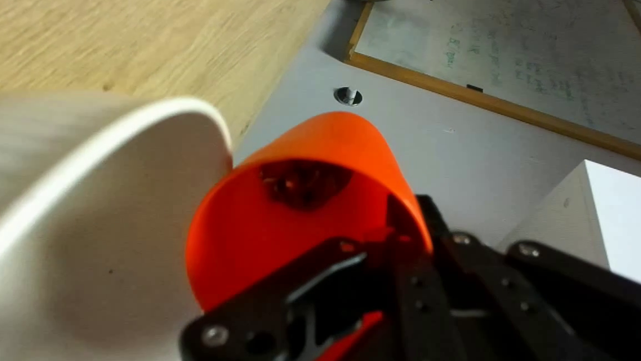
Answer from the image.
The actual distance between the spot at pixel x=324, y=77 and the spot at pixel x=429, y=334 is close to 116 cm.
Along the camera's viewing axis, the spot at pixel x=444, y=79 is 127 cm out.
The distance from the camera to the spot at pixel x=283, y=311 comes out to 9 cm.
